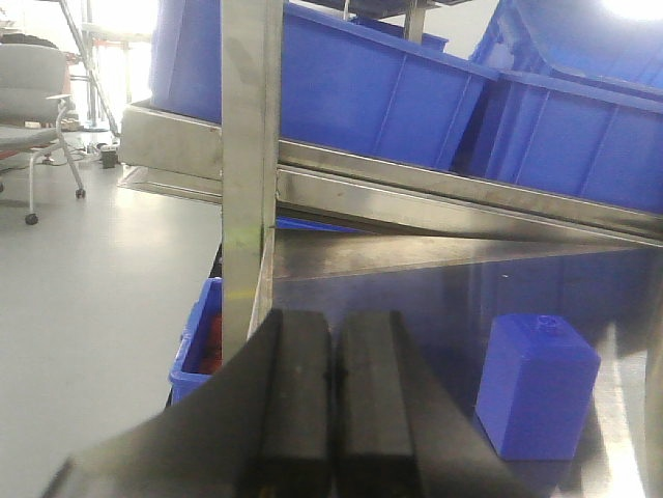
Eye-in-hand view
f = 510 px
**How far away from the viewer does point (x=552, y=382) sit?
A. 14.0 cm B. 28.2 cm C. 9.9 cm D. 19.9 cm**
B

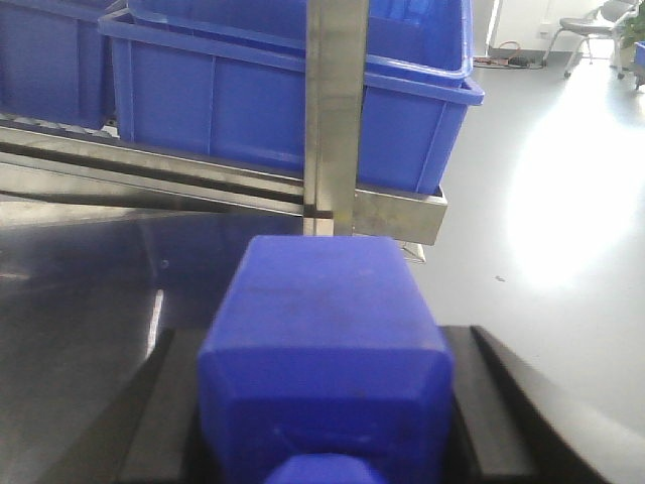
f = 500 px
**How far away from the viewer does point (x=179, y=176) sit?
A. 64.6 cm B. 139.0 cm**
A

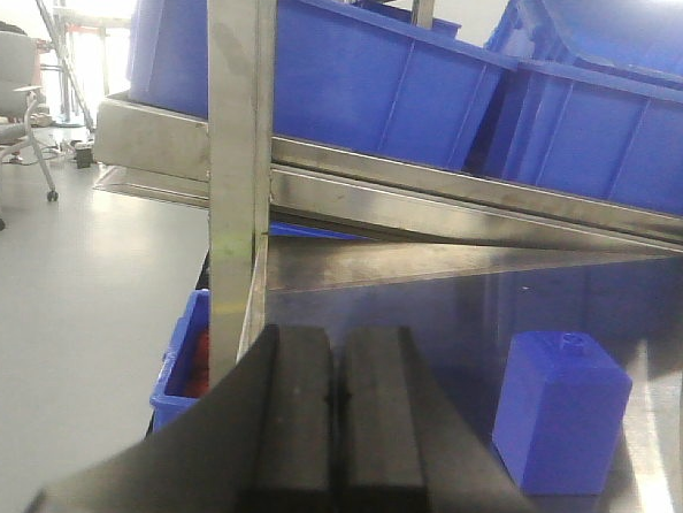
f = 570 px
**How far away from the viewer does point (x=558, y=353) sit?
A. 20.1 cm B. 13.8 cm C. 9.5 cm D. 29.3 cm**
D

